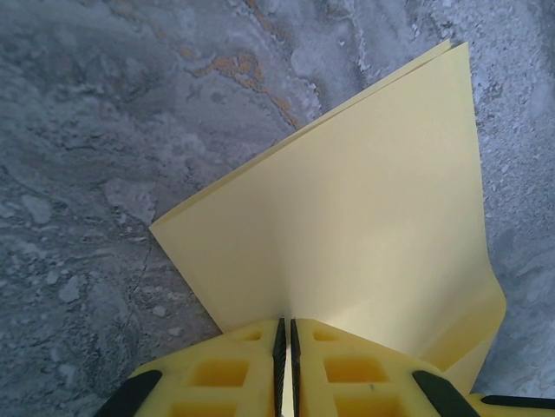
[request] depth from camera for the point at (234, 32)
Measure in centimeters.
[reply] Roughly 6.7cm.
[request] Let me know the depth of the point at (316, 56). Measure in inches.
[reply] 3.0in from the camera.
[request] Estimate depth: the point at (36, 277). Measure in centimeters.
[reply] About 6.2cm.
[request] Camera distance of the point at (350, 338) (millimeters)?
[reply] About 76mm from the camera.
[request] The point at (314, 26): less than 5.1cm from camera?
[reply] No
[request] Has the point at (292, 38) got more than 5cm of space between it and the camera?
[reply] Yes
